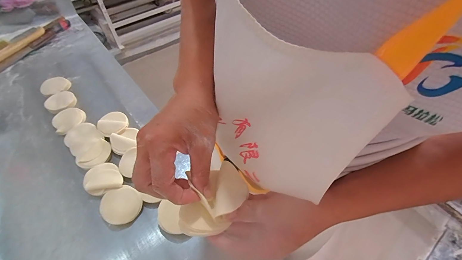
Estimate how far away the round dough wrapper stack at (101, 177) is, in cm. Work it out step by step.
Endpoints: (83, 187), (119, 171)
Actual size ≈ 10.2 cm
Size in the image = √((119 - 83)² + (187 - 171)²) = 39 px
Focal length ≈ 230 px
Distance from the camera = focal length · actual size / size in the image = 230 · 10.2 / 39 = 60.2 cm
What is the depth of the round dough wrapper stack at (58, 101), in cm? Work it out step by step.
Endpoints: (45, 107), (75, 96)
Actual size ≈ 10.8 cm
Size in the image = √((75 - 45)² + (107 - 96)²) = 32 px
Distance from the camera = focal length · actual size / size in the image = 230 · 10.8 / 32 = 77.6 cm
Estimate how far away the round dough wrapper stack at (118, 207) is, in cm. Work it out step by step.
Endpoints: (99, 204), (142, 204)
Actual size ≈ 10.4 cm
Size in the image = 142 - 99 = 43 px
Distance from the camera = focal length · actual size / size in the image = 230 · 10.4 / 43 = 55.6 cm
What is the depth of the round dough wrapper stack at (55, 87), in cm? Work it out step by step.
Endpoints: (40, 90), (70, 81)
Actual size ≈ 11.2 cm
Size in the image = √((70 - 40)² + (90 - 81)²) = 31 px
Distance from the camera = focal length · actual size / size in the image = 230 · 11.2 / 31 = 83.1 cm
